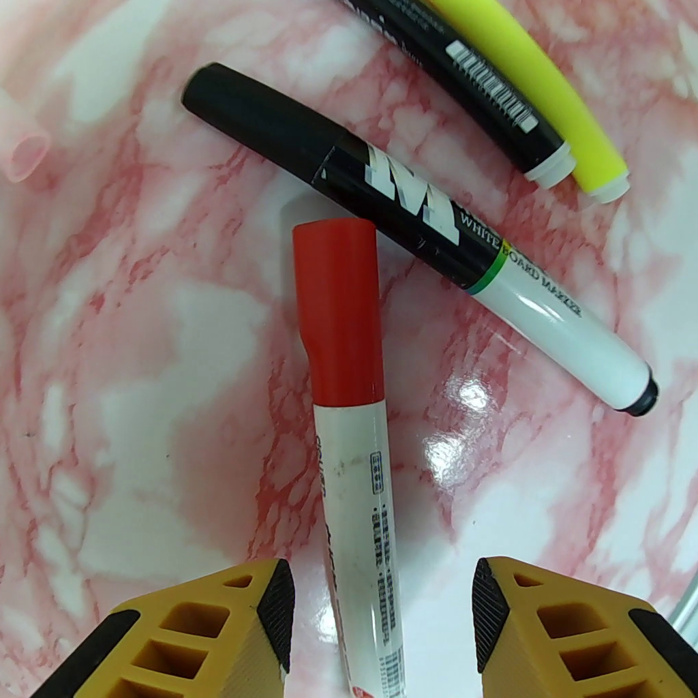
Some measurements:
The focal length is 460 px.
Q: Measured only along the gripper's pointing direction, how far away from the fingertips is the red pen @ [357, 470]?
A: 0.4 in
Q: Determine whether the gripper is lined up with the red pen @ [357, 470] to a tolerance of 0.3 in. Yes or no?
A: No
